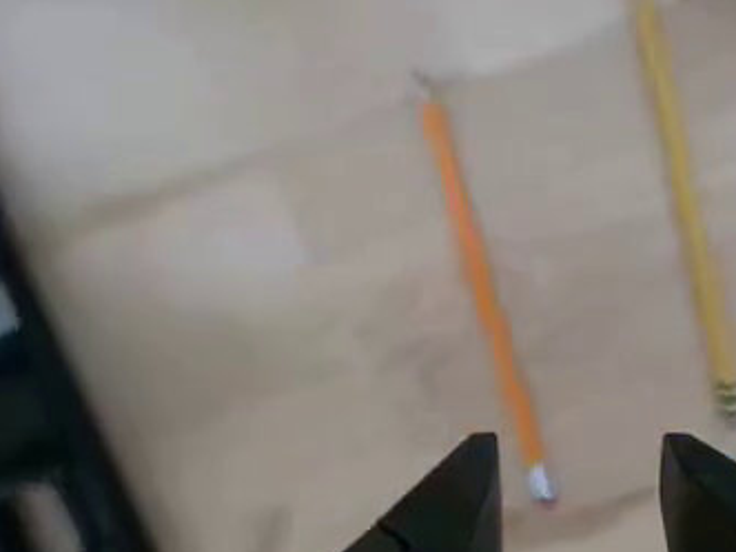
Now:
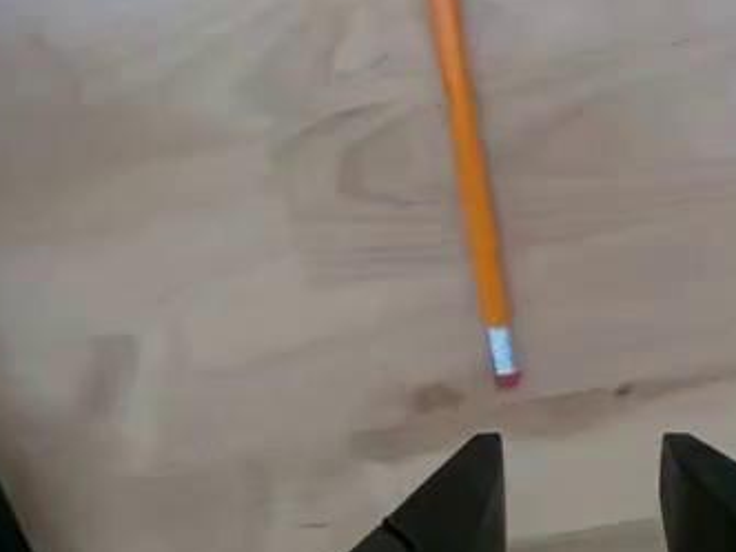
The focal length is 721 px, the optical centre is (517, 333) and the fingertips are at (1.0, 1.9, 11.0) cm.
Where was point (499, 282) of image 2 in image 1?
[534, 437]
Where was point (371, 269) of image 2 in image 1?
[447, 439]
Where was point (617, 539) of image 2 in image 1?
out of view
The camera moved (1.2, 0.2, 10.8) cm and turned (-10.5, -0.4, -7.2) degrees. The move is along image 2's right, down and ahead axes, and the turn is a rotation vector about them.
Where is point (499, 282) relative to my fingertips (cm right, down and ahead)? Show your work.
Same point in image 1: (534, 437)
Lens distortion: small
Without the rotation = (534, 437) rotated by (10.5, 0.4, 7.2) degrees = (534, 306)
Shift in x = 534 − 499 = 35 px
Pixels from centre = 534 − 517 = 17 px
Depth = (focal length × move right − pixels from centre × move ahead) ÷ shift = (721 × 1.2 − 17 × 10.8) ÷ 35 = (865.2 − 183.6) ÷ 35 = 681.6 ÷ 35 = 19.5 cm
Right of the camera = (x − centre x) × depth ÷ focal length = (499 − 517) × 19.5 ÷ 721 = -0.5 cm
Down from the camera = (y − centre y) × depth ÷ focal length = (282 − 333) × 19.5 ÷ 721 = -1.4 cm
From the fingertips = (right, down, depth) − fingertips = (-0.5, -1.4, 19.5) − (1.0, 1.9, 11.0) = (-1.5, -3.3, 8.5) cm
Would closing now pinch that exact spot? no
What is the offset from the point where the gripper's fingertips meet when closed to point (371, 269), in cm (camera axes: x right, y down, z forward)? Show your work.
Same point in image 1: (447, 439)
Lens distortion: small
Without the rotation = (447, 439) rotated by (10.5, 0.4, 7.2) degrees = (448, 297)
Shift in x = 448 − 371 = 77 px
Pixels from centre = 448 − 517 = -69 px
Depth = (focal length × move right − pixels from centre × move ahead) ÷ shift = (721 × 1.2 − (-69) × 10.8) ÷ 77 = (865.2 − (-745.2)) ÷ 77 = 1610.4 ÷ 77 = 20.9 cm
Right of the camera = (x − centre x) × depth ÷ focal length = (371 − 517) × 20.9 ÷ 721 = -4.2 cm
Down from the camera = (y − centre y) × depth ÷ focal length = (269 − 333) × 20.9 ÷ 721 = -1.9 cm
From the fingertips = (right, down, depth) − fingertips = (-4.2, -1.9, 20.9) − (1.0, 1.9, 11.0) = (-5.2, -3.8, 9.9) cm
Would closing now pinch that exact spot? no
